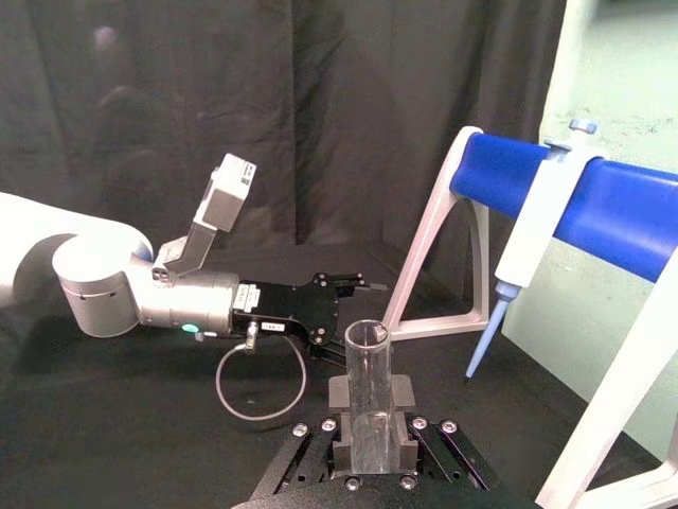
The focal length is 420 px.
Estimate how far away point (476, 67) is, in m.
0.78
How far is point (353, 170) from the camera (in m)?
0.83
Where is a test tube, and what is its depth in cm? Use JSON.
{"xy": [375, 453], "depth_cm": 14.0}
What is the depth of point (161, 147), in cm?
70.4
